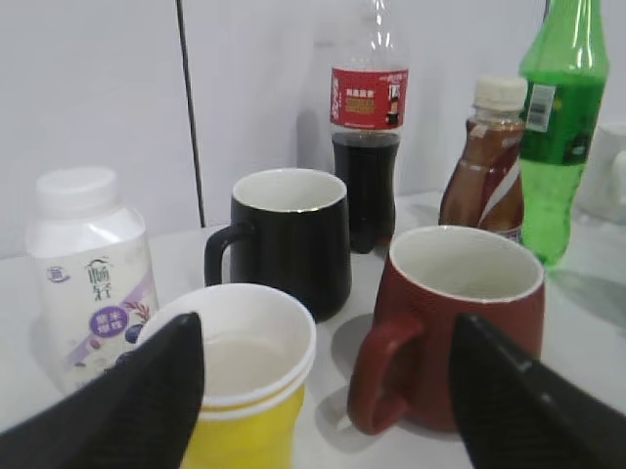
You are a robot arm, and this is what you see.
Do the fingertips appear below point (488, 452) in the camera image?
No.
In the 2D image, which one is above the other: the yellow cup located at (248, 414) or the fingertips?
The fingertips appear above the yellow cup located at (248, 414) in the 2D image.
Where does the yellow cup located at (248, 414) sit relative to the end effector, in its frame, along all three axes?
1 inch left, 2 inches down and 1 inch forward to get there.
